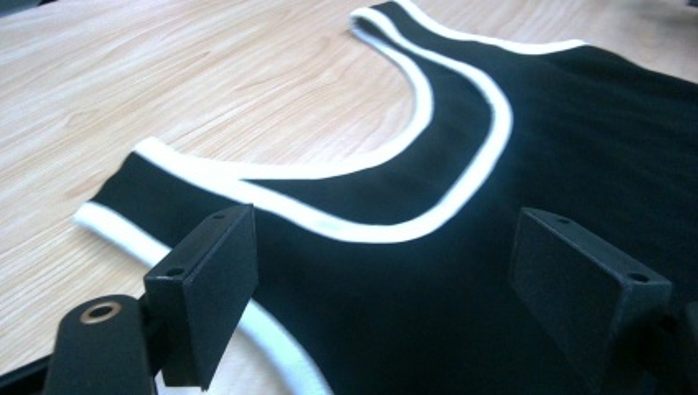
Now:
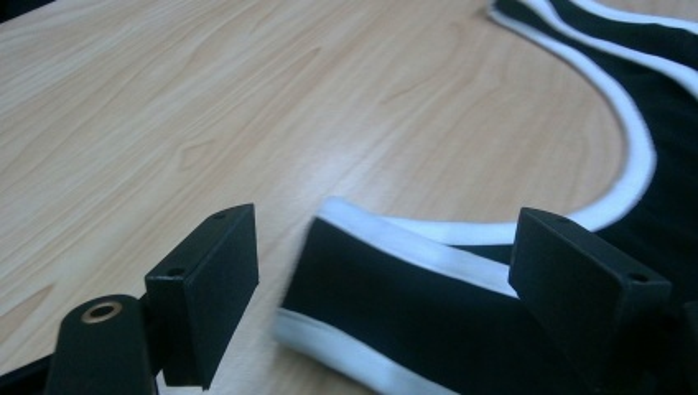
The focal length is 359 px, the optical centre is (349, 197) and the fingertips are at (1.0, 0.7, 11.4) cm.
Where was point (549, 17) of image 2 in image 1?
[389, 32]
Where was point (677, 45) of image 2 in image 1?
[483, 56]
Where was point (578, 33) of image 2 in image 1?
[412, 45]
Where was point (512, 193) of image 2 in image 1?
[305, 150]
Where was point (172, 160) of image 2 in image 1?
[61, 121]
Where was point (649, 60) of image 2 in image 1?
[456, 65]
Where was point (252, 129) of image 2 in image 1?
[131, 103]
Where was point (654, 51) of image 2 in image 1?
[463, 59]
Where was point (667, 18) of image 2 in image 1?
[487, 38]
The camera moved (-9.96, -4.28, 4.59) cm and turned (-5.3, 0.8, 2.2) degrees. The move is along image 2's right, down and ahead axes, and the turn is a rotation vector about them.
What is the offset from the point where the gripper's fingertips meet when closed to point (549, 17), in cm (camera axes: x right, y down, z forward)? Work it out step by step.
Match in image 1: (389, 32)
Lens distortion: small
Without the rotation = (389, 32) rotated by (5.3, -0.8, -2.2) degrees = (378, -11)
Shift in x = 378 − 549 = -171 px
Pixels from centre = 378 − 349 = 29 px
Depth = (focal length × move right − pixels from centre × move ahead) / shift = (359 × (-9.96) − 29 × 4.59) / (-171) = (-3575.64 − 133.11) / (-171) = -3708.75 / (-171) = 21.7 cm
Right of the camera ≈ 12.2 cm
Down from the camera ≈ -11.1 cm
Offset = (right, down, depth) − fingertips = (12.2, -11.1, 21.7) − (1.0, 0.7, 11.4) = (11.2, -11.8, 10.3) cm
Between the fingers? no
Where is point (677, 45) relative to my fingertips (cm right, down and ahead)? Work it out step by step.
Match in image 1: (483, 56)
Lens distortion: small
Without the rotation = (483, 56) rotated by (5.3, -0.8, -2.2) degrees = (477, 12)
Shift in x = 477 − 677 = -200 px
Pixels from centre = 477 − 349 = 128 px
Depth = (focal length × move right − pixels from centre × move ahead) / shift = (359 × (-9.96) − 128 × 4.59) / (-200) = (-3575.64 − 587.52) / (-200) = -4163.16 / (-200) = 20.8 cm
Right of the camera ≈ 19.2 cm
Down from the camera ≈ -9.0 cm
Offset = (right, down, depth) − fingertips = (19.2, -9.0, 20.8) − (1.0, 0.7, 11.4) = (18.2, -9.7, 9.4) cm
Between the fingers? no
